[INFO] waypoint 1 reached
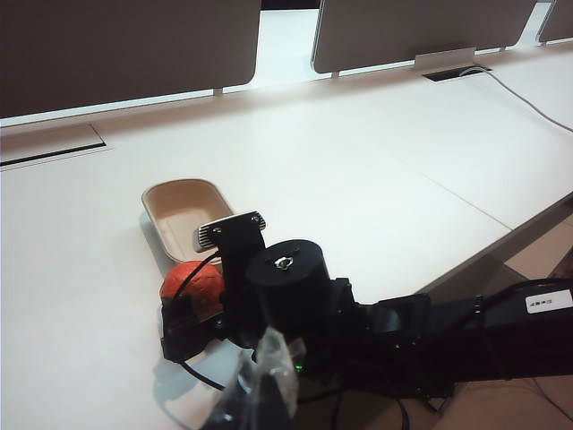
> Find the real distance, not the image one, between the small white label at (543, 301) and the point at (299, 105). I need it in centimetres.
86.2
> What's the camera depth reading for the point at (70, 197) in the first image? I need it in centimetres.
63.8
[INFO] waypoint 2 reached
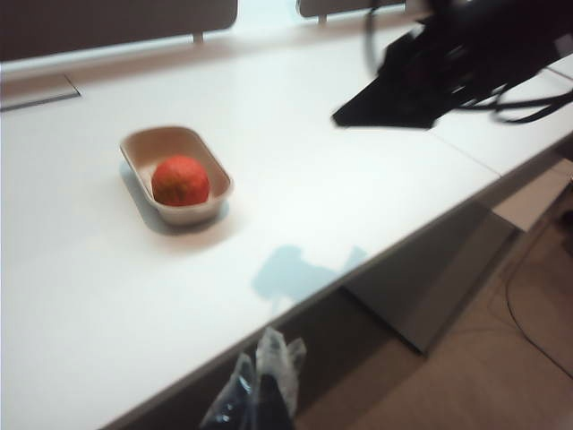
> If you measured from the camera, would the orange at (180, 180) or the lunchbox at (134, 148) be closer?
orange
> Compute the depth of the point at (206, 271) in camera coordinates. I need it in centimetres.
48.8
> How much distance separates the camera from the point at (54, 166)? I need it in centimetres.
58.4
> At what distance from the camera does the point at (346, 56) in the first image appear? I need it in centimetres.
119.9
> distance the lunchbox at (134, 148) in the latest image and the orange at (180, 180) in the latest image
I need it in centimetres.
13.5
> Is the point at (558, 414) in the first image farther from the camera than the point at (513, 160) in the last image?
yes
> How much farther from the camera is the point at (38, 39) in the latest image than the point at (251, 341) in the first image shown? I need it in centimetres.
37.2
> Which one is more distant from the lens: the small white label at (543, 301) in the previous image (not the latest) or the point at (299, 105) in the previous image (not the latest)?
point at (299, 105) in the previous image (not the latest)
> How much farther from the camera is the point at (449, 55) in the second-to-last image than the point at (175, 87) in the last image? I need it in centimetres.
66.8
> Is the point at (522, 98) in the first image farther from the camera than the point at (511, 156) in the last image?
yes
